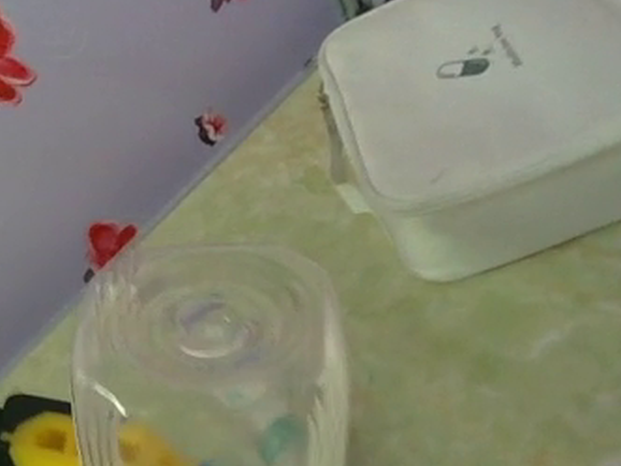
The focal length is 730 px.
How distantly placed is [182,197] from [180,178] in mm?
60

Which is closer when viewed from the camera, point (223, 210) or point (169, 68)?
point (223, 210)

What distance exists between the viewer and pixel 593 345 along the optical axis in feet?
1.633

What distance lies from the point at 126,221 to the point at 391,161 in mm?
372

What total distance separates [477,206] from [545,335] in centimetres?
10.1

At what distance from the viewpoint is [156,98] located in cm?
77.5

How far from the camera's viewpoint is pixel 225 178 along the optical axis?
29.40 inches

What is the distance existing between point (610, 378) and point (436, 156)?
18.9 cm

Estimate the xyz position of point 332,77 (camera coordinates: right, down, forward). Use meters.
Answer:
(0.017, -0.131, 0.636)

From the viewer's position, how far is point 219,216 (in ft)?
2.343

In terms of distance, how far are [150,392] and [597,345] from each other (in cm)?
42.0

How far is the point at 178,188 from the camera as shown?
2.740ft

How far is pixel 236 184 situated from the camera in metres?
0.736

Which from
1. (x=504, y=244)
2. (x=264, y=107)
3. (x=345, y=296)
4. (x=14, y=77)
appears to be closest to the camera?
(x=504, y=244)

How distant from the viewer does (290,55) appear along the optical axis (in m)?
0.876

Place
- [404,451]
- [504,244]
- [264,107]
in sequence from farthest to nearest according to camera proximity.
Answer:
1. [264,107]
2. [504,244]
3. [404,451]

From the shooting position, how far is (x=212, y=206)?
0.728 meters

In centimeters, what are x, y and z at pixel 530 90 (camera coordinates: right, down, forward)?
(15.4, -10.0, 54.2)

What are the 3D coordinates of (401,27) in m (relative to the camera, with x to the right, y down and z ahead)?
(0.075, -0.173, 0.644)

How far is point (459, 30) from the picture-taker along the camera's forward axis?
614 millimetres

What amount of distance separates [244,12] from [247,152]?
0.535ft

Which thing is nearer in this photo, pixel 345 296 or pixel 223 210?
pixel 345 296
